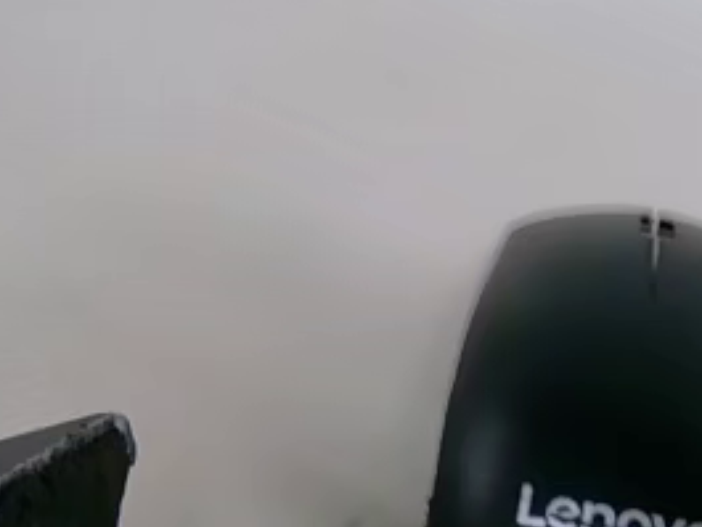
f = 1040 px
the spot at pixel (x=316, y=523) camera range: 16 cm
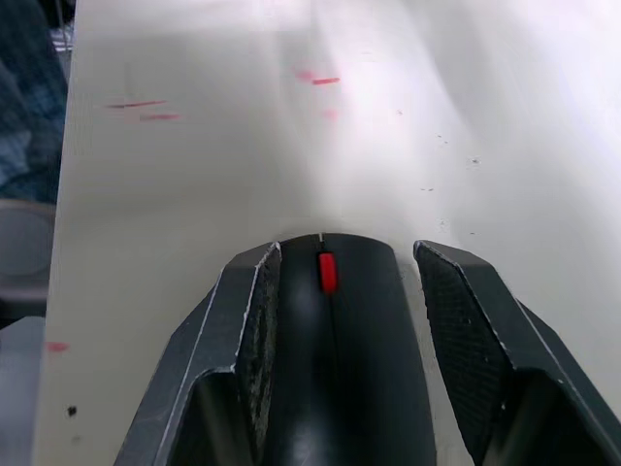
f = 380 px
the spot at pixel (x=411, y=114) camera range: 18 cm
